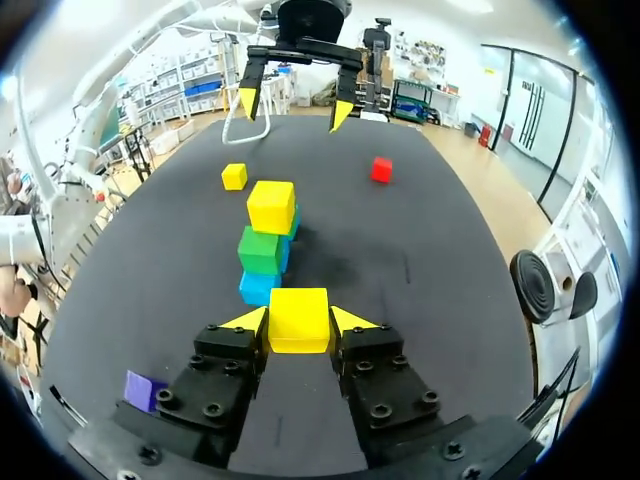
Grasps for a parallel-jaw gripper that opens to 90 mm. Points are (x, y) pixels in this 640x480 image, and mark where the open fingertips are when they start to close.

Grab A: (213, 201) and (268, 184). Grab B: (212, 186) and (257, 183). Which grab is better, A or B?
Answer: B

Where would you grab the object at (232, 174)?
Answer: [[221, 181], [251, 181]]

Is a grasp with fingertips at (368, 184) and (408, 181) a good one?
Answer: No

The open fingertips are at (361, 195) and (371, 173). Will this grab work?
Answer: No

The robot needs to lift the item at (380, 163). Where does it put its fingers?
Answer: [[366, 170], [395, 177]]

